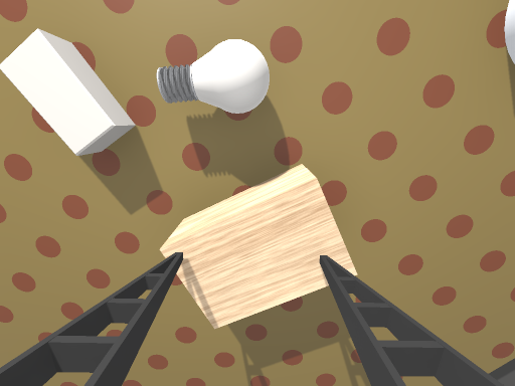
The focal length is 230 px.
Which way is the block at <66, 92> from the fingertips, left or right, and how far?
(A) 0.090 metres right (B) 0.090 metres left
(B)
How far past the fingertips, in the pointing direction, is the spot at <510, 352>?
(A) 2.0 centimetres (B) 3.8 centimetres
(B)
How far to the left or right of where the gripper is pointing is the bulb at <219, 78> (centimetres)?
1.4 centimetres left.
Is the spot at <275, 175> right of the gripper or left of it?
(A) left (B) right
(B)
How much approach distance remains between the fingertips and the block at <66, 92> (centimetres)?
1.9 centimetres.
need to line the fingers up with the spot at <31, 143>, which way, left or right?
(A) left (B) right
(A)
